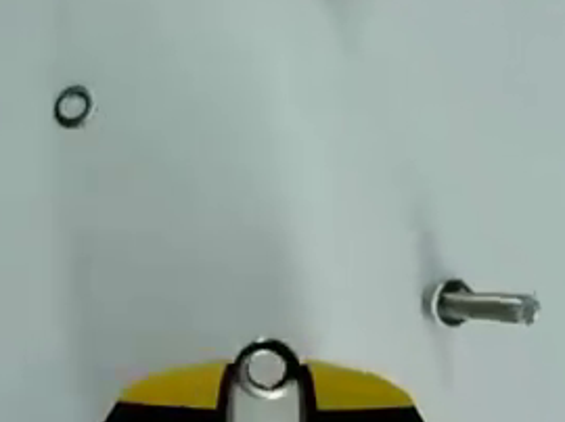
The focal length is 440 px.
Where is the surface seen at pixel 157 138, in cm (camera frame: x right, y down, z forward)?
(-5.0, -2.9, 17.4)

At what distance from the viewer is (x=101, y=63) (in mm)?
177

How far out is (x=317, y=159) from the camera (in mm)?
178

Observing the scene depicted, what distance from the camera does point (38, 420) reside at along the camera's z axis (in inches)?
6.00

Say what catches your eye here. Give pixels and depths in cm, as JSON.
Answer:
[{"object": "washer", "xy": [268, 370], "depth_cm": 13.4}]

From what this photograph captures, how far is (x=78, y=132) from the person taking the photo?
6.75 inches

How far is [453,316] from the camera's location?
6.25 inches

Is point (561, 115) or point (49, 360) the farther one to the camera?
point (561, 115)

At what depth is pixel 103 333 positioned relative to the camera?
0.528 ft

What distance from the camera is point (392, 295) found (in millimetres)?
172

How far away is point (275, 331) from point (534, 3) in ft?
0.724

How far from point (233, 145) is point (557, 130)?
6.29 inches

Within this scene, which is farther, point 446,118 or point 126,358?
point 446,118

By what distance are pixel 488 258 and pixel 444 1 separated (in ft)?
0.415

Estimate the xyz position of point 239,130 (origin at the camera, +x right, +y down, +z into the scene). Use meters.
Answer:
(-0.017, -0.033, 0.177)

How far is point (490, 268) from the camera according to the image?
0.177 meters

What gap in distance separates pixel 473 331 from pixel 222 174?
0.124 meters
